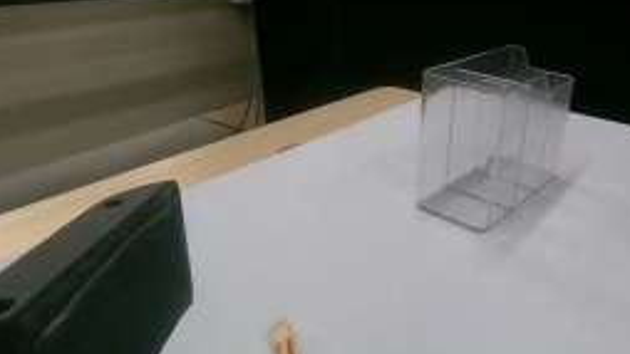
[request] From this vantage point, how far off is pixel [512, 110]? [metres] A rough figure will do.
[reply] about 0.32 metres
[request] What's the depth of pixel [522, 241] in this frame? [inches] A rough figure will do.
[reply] about 13 inches
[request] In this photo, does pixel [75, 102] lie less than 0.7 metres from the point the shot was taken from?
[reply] no
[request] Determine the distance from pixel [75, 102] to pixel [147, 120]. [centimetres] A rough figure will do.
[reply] about 21 centimetres
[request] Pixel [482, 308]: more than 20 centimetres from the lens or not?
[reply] yes
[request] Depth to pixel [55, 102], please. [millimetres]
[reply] about 1488 millimetres
